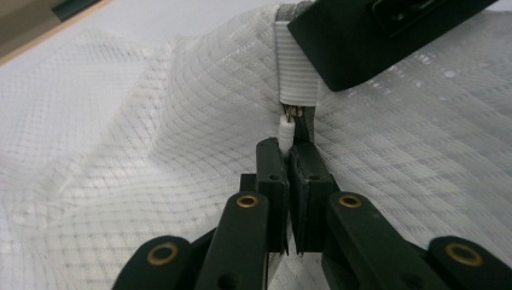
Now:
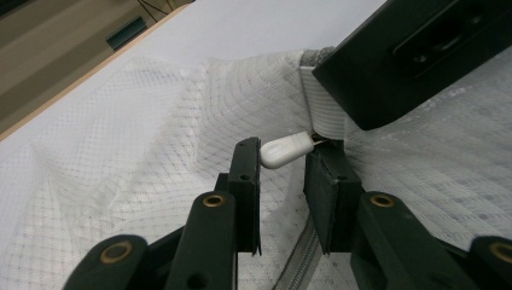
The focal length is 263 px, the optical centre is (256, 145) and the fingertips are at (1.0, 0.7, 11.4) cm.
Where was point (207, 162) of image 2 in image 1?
[164, 144]
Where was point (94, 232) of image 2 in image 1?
[40, 219]
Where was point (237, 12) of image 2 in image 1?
out of view
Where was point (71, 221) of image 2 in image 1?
[10, 207]
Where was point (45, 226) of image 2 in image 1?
out of view
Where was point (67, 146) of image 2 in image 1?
[2, 125]
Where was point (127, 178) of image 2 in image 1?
[80, 161]
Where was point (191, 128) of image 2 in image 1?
[154, 109]
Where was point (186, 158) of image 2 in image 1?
[148, 141]
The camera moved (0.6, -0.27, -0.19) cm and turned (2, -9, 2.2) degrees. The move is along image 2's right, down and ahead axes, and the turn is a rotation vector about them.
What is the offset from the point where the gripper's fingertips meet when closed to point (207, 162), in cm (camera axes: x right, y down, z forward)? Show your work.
In image 1: (164, 144)
Lens distortion: small
Without the rotation = (164, 144) rotated by (-2, 9, -2.2) degrees = (208, 156)
Disparity in y = 156 - 162 = -6 px, too small to triangulate
Estimated depth ≈ 15.9 cm
Right of the camera = (x - centre x) × depth / focal length = (207 - 256) × 15.9 / 263 = -3.0 cm
Down from the camera = (y - centre y) × depth / focal length = (162 - 145) × 15.9 / 263 = 1.0 cm
From the fingertips = (right, down, depth) - fingertips = (-3.0, 1.0, 15.9) - (1.0, 0.7, 11.4) = (-4.0, 0.3, 4.5) cm
Would closing now pinch that exact spot? no
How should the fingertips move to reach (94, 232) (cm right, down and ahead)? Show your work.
In image 1: (40, 219)
Lens distortion: small
Without the rotation = (40, 219) rotated by (-2, 9, -2.2) degrees = (103, 227)
Disparity in x = 103 - 94 = 9 px, too small to triangulate
Estimated depth ≈ 15.8 cm
Right of the camera = (x - centre x) × depth / focal length = (94 - 256) × 15.8 / 263 = -9.7 cm
Down from the camera = (y - centre y) × depth / focal length = (232 - 145) × 15.8 / 263 = 5.2 cm
From the fingertips = (right, down, depth) - fingertips = (-9.7, 5.2, 15.8) - (1.0, 0.7, 11.4) = (-10.7, 4.5, 4.4) cm
Would closing now pinch that exact spot? no
